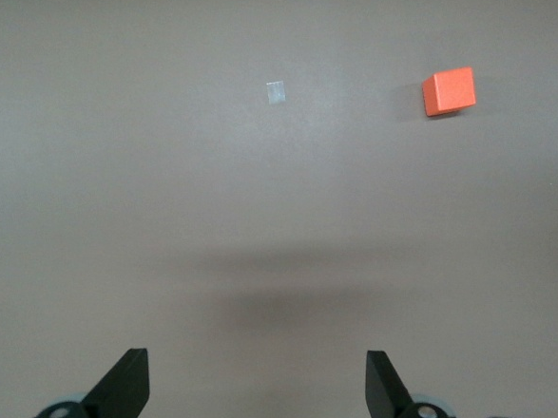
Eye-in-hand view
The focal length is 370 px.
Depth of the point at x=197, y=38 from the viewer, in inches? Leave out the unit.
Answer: 21
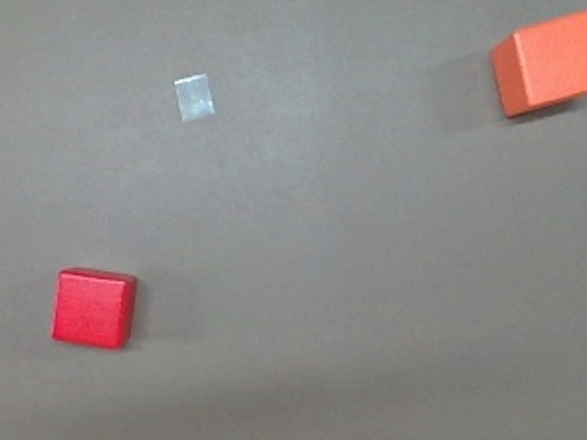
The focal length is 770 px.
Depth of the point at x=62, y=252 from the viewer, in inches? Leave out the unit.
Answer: 22
